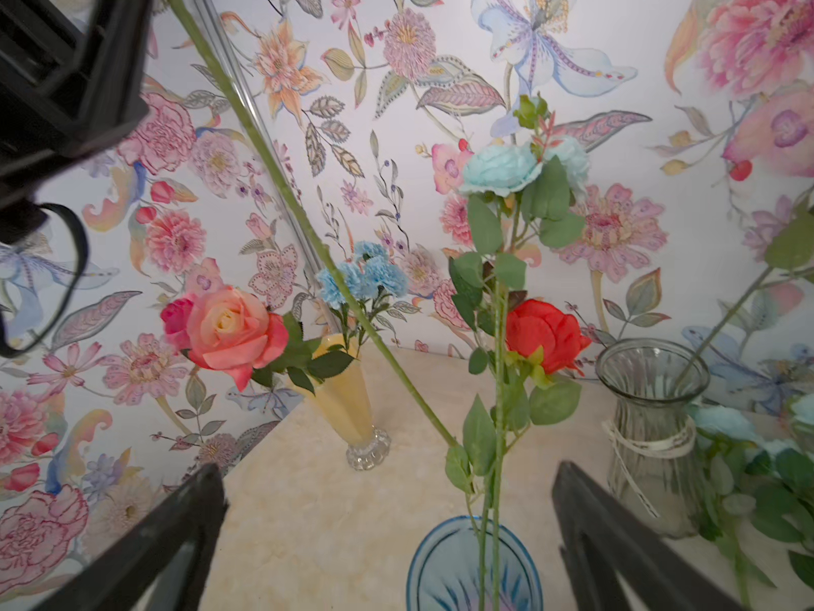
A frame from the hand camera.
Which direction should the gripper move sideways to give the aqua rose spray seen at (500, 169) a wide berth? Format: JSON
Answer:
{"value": "left"}
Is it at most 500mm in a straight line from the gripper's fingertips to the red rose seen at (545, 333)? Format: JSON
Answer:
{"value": true}
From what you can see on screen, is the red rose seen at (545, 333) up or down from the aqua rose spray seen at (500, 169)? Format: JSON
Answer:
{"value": "down"}
